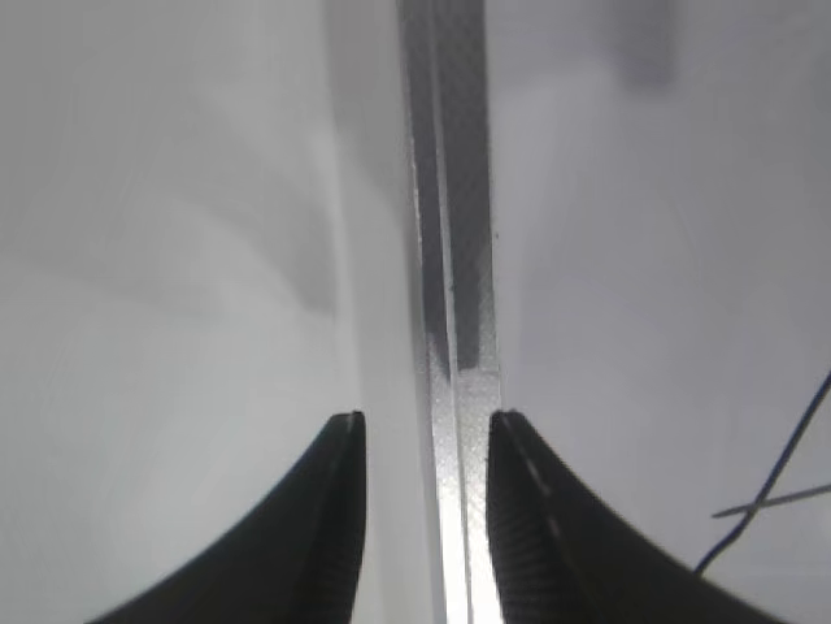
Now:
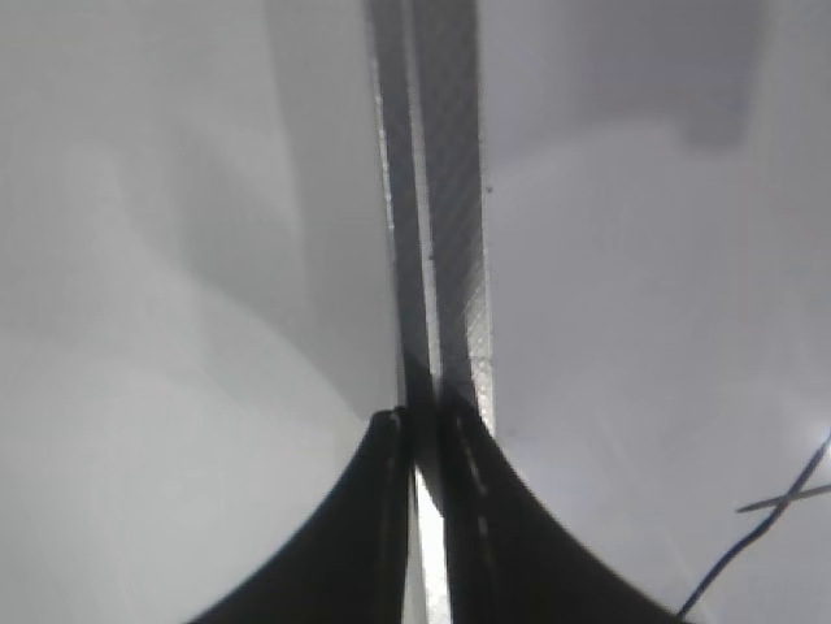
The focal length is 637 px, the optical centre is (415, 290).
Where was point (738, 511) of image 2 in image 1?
[713, 516]
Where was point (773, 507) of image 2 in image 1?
[743, 514]
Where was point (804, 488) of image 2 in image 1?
[769, 497]
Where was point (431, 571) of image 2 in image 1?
[445, 558]
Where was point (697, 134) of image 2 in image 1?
[667, 193]
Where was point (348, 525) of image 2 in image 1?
on the gripper
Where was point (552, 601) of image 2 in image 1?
on the gripper
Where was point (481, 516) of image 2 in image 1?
on the gripper
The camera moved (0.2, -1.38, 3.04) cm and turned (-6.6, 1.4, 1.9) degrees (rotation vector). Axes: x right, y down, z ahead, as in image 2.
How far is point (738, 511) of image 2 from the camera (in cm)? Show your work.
Match in image 1: (713, 516)
Lens distortion: small
Corrected for the turn = (713, 516) rotated by (6.6, -1.4, -1.9) degrees = (691, 425)
Parallax in y = 425 - 511 = -86 px
Pixels from centre = 425 - 290 = 135 px
Depth = (focal length × move down - pixels from centre × move ahead) / parallax = (637 × (-1.38) - 135 × 3.04) / (-86) = (-879.06 - 410.4) / (-86) = -1289.46 / (-86) = 15.0 cm
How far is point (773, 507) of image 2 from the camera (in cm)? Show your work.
Match in image 1: (743, 514)
Lens distortion: small
Corrected for the turn = (743, 514) rotated by (6.6, -1.4, -1.9) degrees = (719, 422)
Parallax in y = 422 - 507 = -85 px
Pixels from centre = 422 - 290 = 132 px
Depth = (focal length × move down - pixels from centre × move ahead) / parallax = (637 × (-1.38) - 132 × 3.04) / (-85) = (-879.06 - 401.28) / (-85) = -1280.34 / (-85) = 15.1 cm
